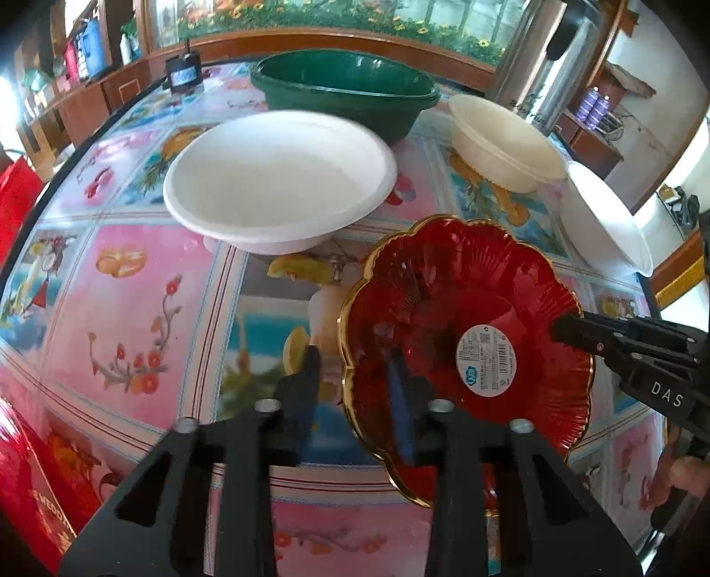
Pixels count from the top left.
Looking at the spot at pixel 195,377 and the spot at pixel 228,155, the one further back is the spot at pixel 228,155.
Out of the spot at pixel 478,89 and the spot at pixel 337,99, the one further from the camera is the spot at pixel 478,89.
Measured point to point, the spot at pixel 130,398 and the spot at pixel 478,89 are 25.5 inches apart.
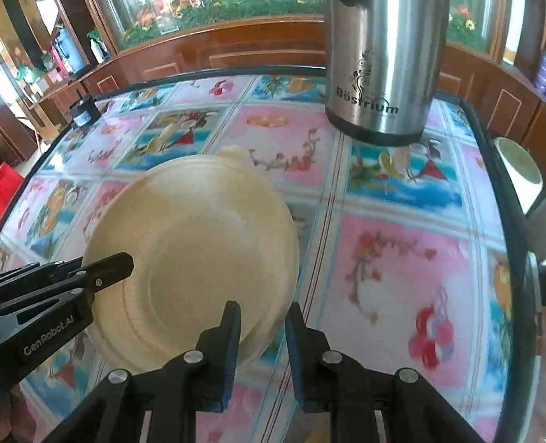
Looking at the spot at pixel 467,191 and the spot at pixel 212,323, the one further back is the spot at pixel 467,191.
Out of the spot at pixel 206,62 and the spot at pixel 89,146, the one further from the camera is the spot at pixel 206,62.
Measured point to point, the spot at pixel 467,191 and the spot at pixel 89,146 are 21.7 inches apart.
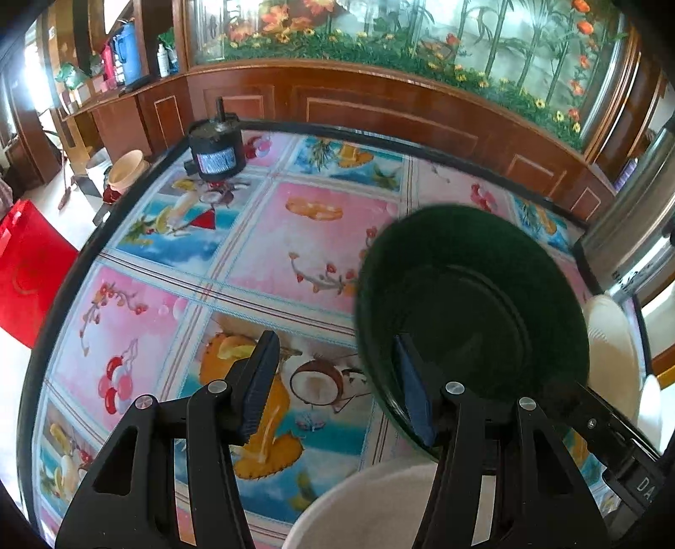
Looking at the spot at pixel 194,141 and the spot at pixel 336,116, the one further back is the spot at pixel 336,116.
Out of the spot at pixel 341,248 and the spot at pixel 281,338, the one further from the camera is the spot at pixel 341,248.
Measured point to point, the spot at pixel 341,248 and the spot at pixel 318,331 are 2.9 inches apart.
